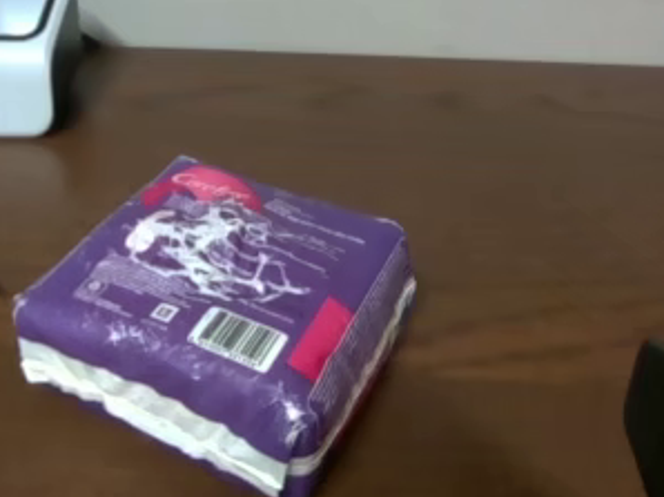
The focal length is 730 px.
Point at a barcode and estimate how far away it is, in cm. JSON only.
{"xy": [243, 342], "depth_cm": 25.0}
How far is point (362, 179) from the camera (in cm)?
44.8
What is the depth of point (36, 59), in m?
0.466
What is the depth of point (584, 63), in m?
0.589
